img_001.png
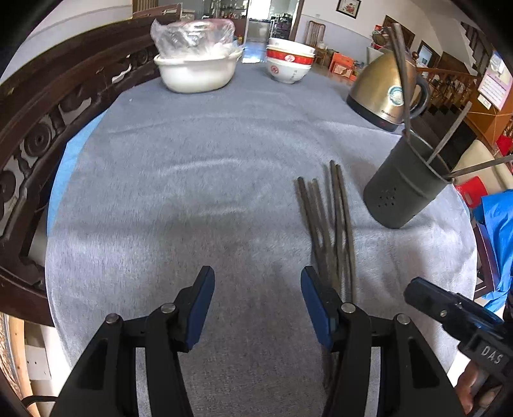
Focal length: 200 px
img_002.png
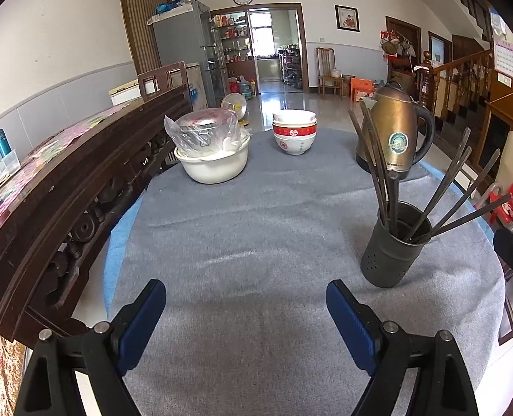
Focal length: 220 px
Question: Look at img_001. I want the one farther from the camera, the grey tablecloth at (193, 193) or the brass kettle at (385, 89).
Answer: brass kettle

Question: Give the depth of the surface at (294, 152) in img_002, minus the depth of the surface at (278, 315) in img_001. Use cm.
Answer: 42.5

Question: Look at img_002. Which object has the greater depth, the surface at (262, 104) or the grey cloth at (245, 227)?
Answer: surface at (262, 104)

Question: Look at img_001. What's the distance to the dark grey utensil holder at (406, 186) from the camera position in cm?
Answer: 15.7

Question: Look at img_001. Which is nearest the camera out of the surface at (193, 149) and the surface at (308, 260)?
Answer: surface at (308, 260)

